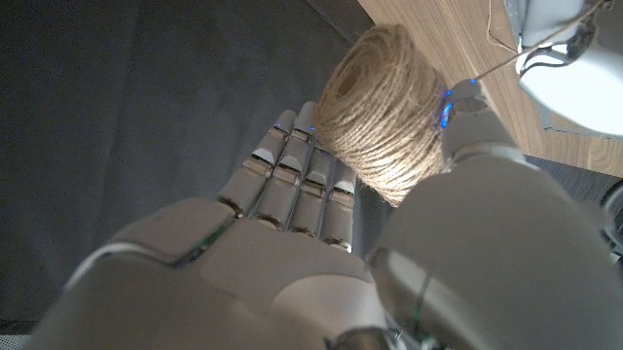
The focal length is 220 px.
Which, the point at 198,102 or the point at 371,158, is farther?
the point at 198,102

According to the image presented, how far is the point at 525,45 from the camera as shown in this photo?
364mm

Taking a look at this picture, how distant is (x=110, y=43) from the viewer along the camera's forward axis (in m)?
0.338

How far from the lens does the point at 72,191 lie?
38.1cm

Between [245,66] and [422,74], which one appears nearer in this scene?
[422,74]

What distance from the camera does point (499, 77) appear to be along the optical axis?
465 mm

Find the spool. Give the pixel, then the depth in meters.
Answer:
(384, 116), 0.101 meters

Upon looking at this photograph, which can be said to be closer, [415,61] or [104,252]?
[104,252]

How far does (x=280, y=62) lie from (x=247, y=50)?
0.216 feet

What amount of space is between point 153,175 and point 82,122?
0.405ft

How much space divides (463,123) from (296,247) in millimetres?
76

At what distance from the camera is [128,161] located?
1.308ft

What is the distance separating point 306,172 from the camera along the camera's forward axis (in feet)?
0.384

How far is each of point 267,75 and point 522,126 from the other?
0.679m

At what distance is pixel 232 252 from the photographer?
0.204ft

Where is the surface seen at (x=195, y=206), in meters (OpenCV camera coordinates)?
(-0.039, 0.007, 0.071)

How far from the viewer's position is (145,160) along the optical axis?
409mm

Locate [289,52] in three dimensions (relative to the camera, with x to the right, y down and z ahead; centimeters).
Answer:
(-5.3, -24.7, 44.2)
